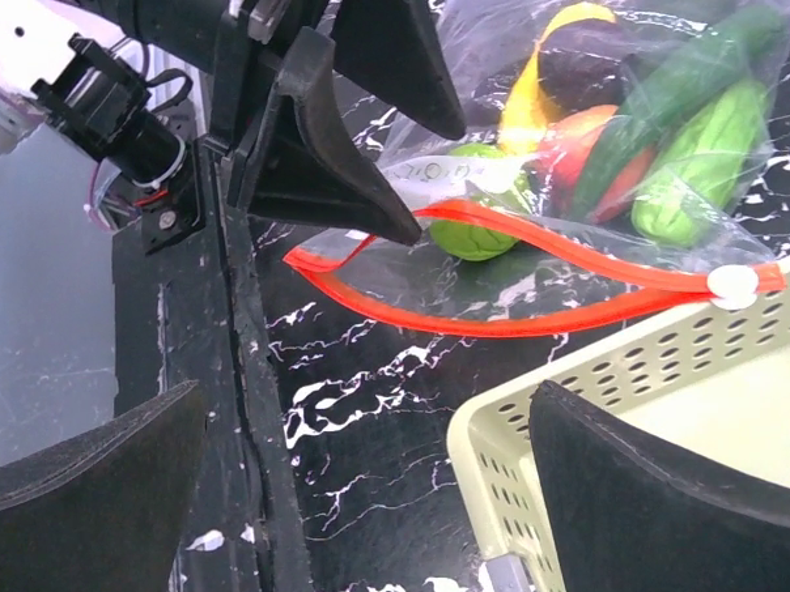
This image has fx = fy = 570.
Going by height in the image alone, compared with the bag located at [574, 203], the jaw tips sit lower.
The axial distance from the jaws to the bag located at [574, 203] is 15.3 centimeters.
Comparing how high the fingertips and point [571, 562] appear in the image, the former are higher.
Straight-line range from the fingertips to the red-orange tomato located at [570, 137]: 22.0 centimeters.
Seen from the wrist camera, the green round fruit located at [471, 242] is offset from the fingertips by 6.5 centimeters to the right.
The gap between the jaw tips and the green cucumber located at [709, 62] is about 26.2 centimeters.
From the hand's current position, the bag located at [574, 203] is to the right.
